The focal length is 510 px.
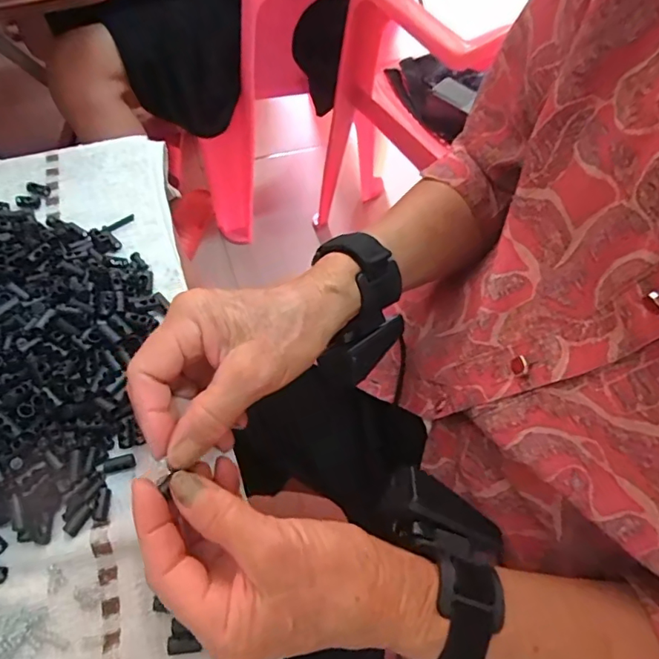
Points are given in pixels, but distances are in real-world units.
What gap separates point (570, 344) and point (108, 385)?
0.914ft

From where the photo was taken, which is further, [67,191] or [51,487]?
[67,191]

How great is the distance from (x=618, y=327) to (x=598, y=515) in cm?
9.6

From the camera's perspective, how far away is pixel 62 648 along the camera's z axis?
26.8 centimetres

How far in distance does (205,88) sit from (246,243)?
0.334 m

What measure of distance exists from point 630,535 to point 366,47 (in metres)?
0.669

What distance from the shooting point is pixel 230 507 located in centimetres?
24.5

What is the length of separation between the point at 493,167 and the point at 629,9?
141mm

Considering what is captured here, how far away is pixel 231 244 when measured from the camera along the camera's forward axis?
107.3 cm

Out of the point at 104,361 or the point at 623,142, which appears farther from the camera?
the point at 104,361

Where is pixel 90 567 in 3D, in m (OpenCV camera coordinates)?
(-0.139, 0.138, 0.287)

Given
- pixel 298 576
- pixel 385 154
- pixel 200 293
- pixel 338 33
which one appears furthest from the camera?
pixel 385 154

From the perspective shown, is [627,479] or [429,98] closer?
[627,479]

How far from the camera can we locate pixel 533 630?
0.863ft

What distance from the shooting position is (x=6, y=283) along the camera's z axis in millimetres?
354

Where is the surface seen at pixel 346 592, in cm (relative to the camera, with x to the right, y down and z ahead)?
(0.7, 11.5, 22.8)

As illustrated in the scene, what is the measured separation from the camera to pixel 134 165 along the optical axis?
44.3 centimetres

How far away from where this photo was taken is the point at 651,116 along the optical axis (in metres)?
0.227

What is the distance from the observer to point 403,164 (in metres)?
1.136

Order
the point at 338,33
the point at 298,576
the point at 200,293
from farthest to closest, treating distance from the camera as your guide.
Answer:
1. the point at 338,33
2. the point at 200,293
3. the point at 298,576

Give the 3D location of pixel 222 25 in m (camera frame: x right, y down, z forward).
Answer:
(-0.157, -0.440, 0.731)

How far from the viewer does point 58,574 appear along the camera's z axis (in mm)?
282

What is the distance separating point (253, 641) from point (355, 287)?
190mm
